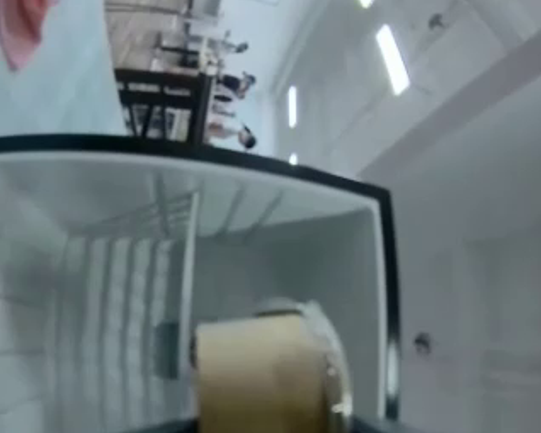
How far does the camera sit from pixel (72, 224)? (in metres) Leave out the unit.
0.317
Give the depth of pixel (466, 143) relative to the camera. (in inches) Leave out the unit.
50.8
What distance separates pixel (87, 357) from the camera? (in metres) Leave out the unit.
0.290
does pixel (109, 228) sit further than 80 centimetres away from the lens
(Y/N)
N
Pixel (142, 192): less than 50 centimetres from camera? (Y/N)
Y
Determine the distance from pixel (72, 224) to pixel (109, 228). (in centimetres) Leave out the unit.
5.5
